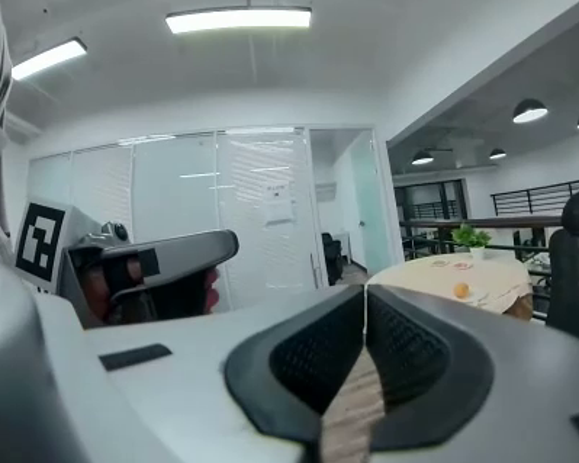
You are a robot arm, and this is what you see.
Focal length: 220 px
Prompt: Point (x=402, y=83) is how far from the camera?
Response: 1.93 metres.

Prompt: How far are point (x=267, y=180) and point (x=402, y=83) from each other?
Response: 2.03 metres.

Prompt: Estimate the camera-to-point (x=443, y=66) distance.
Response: 1.23 metres.

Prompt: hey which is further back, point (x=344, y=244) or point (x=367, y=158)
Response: Point (x=344, y=244).

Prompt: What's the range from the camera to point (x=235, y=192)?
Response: 2.61 metres.

